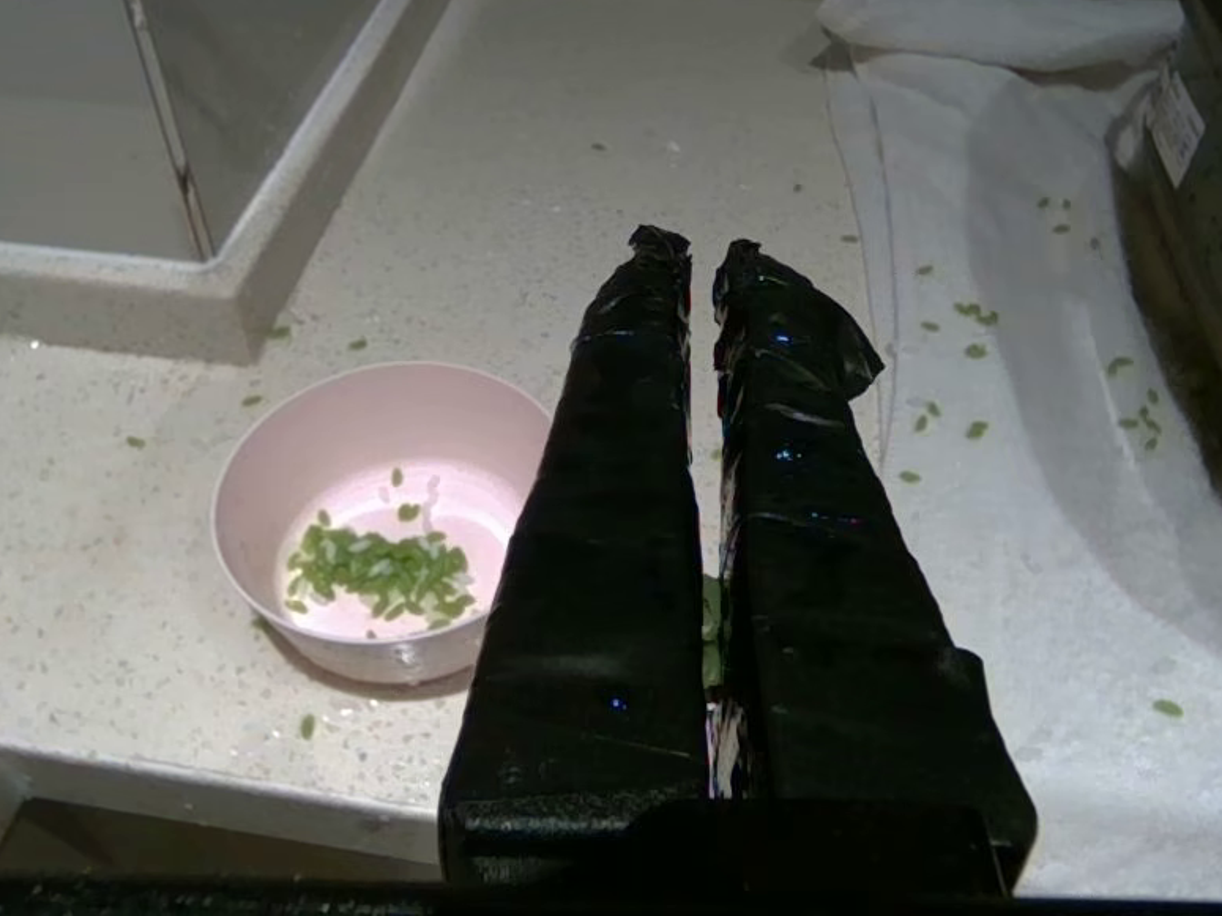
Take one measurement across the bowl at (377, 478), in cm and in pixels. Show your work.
True size ≈ 11.4 cm
Opposite edges: (318, 666), (414, 362)
Size in pixels = sqrt((414 - 318)^2 + (666 - 362)^2) = 319 px
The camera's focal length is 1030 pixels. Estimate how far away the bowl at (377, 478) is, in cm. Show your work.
Distance = focal length * true size / size in pixels = 1030 * 11.4 / 319 = 36.8 cm
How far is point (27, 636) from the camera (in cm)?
34.8
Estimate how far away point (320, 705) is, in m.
0.34
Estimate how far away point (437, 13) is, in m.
0.68
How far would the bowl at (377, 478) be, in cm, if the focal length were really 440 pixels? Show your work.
Distance = focal length * true size / size in pixels = 440 * 11.4 / 319 = 15.7 cm
